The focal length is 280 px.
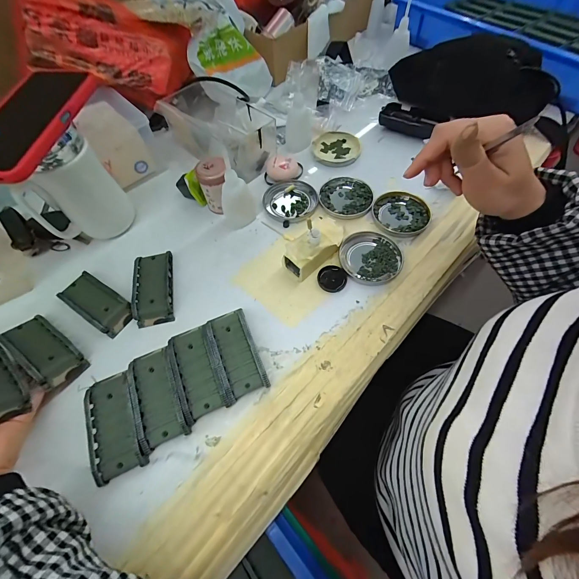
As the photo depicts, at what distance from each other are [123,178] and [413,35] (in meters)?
0.684

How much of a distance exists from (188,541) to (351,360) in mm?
212

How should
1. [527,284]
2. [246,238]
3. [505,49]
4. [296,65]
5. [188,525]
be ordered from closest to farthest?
[188,525], [527,284], [246,238], [505,49], [296,65]

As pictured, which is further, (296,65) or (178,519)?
(296,65)

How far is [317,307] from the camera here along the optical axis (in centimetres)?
33.9

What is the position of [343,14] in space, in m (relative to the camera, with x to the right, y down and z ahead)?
(0.114, -0.584, 0.597)

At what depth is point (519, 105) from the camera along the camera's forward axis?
46.0 centimetres

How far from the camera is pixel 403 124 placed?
18.99 inches

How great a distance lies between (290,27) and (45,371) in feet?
2.253

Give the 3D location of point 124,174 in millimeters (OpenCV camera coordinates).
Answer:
(-251, -175, 428)

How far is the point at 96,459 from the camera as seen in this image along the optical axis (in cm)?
25.9

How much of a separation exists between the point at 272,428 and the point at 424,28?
32.44 inches

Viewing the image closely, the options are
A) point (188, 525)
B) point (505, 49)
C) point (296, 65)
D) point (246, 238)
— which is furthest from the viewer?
point (296, 65)

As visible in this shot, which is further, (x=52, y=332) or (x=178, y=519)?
(x=52, y=332)

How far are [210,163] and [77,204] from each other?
0.560 ft

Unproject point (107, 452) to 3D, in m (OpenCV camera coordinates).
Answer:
(-0.170, 0.152, 0.263)

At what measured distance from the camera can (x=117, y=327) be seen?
0.330 meters

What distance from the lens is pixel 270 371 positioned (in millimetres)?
303

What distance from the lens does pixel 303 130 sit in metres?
0.469

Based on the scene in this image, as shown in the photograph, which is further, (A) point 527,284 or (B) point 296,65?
(B) point 296,65

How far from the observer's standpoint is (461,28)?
61.5 centimetres

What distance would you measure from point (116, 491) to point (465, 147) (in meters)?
0.411

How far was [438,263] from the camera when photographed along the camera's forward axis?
1.178ft
